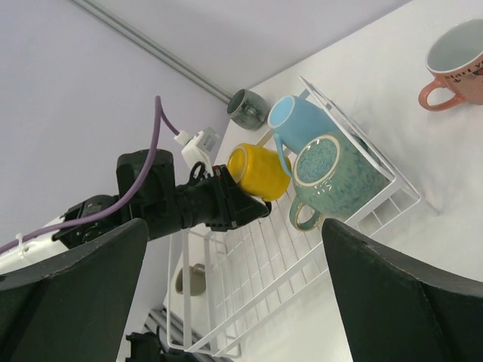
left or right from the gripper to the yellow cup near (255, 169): right
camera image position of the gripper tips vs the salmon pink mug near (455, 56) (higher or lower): lower
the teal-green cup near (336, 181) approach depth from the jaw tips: 0.136 metres
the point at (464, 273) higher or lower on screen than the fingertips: lower
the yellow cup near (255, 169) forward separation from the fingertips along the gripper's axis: 0.233 metres
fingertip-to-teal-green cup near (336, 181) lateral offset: right: 0.111 metres
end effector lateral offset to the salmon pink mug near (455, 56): right: 0.257 metres
